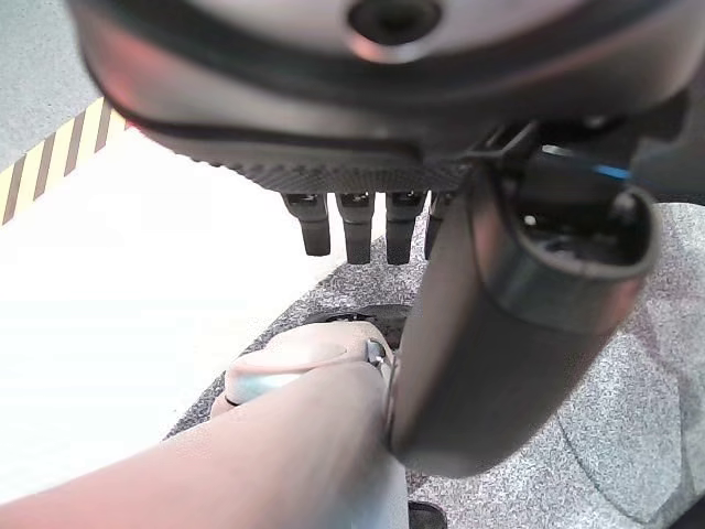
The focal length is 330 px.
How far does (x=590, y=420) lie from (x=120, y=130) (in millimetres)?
893

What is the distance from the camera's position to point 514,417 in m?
0.084

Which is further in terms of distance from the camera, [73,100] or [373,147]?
[73,100]

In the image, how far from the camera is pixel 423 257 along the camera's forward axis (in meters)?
0.542

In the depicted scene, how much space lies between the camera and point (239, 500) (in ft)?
0.217

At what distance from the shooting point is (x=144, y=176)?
54.4cm

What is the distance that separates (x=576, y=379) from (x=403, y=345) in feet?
0.145

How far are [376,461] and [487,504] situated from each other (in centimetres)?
50.2

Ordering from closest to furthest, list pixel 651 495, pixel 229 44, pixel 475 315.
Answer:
pixel 229 44, pixel 475 315, pixel 651 495

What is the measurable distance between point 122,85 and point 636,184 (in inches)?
12.64

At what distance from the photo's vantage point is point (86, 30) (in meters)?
0.046

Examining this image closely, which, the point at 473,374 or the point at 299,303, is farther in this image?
the point at 299,303

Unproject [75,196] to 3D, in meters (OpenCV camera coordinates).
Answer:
(-0.474, -0.132, 0.537)

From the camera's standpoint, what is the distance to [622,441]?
0.516 meters

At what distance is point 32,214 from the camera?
52.9 cm

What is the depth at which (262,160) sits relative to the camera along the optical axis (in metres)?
0.068

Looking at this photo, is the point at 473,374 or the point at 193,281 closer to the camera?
the point at 473,374

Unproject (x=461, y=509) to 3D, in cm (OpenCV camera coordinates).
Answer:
(13.6, 34.1, 49.3)

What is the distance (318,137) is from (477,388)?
2.58 inches

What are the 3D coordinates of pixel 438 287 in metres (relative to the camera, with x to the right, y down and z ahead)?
(0.017, 0.002, 0.079)

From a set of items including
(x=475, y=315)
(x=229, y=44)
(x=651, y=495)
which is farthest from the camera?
(x=651, y=495)

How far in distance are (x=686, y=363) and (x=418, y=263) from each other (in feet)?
1.524

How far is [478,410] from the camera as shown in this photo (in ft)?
0.279
